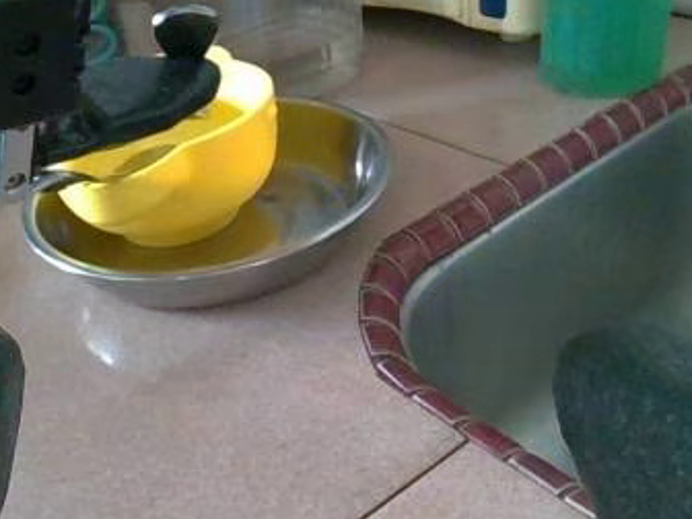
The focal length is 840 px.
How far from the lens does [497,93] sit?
1.507ft

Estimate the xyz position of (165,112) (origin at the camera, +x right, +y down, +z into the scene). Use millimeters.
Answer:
(-62, -51, 278)

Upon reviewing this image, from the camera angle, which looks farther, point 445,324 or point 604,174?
point 604,174

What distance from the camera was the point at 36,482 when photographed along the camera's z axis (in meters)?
0.254

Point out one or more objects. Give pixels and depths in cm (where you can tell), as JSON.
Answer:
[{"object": "yellow bowl", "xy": [182, 163], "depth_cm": 31.6}, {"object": "steel dish", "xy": [347, 202]}]

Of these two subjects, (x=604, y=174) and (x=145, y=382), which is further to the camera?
(x=604, y=174)

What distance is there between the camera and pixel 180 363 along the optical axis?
0.977 ft

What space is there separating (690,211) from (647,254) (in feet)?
0.105

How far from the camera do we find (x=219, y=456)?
25.8cm

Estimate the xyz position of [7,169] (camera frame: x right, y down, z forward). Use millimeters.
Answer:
(-103, -28, 239)

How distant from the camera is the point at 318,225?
35.3 cm

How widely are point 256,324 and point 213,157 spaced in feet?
0.224

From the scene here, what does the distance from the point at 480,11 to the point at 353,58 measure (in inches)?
2.90

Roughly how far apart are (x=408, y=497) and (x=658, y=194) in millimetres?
279

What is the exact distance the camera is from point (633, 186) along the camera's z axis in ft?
1.444

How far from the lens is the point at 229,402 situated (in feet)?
0.913

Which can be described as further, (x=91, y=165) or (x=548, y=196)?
(x=548, y=196)

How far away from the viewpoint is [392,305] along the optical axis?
0.325m
